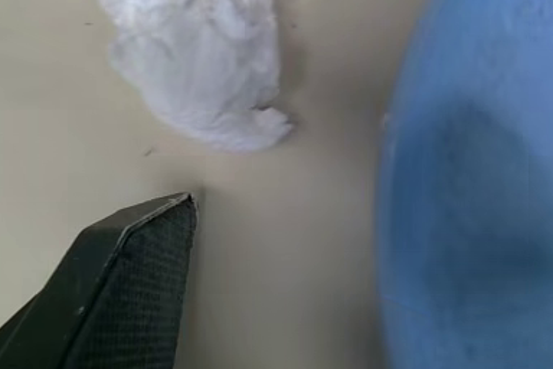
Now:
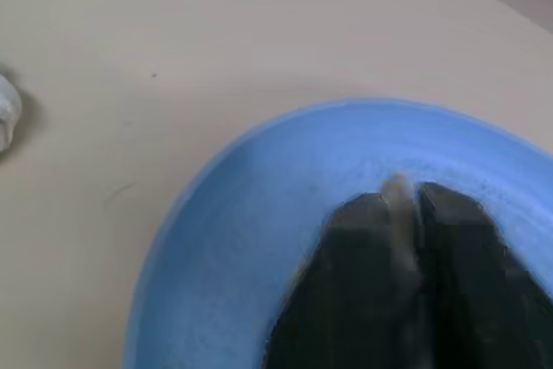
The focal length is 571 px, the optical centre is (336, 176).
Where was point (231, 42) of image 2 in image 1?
out of view
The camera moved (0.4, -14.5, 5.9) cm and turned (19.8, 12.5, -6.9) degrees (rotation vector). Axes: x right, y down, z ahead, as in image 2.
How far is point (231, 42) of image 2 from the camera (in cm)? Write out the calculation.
Match in image 1: out of view, so can't triangulate
Depth by eye: about 24.8 cm
